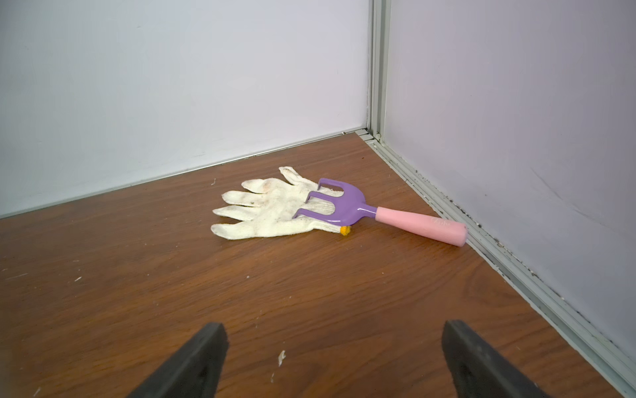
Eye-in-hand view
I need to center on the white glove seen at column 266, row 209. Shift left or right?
left
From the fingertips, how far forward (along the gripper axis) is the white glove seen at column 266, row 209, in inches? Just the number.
8.9
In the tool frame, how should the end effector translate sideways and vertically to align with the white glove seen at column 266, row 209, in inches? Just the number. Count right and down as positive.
[-3.5, 2.8]
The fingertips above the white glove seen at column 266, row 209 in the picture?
no
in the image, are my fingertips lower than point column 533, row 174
yes
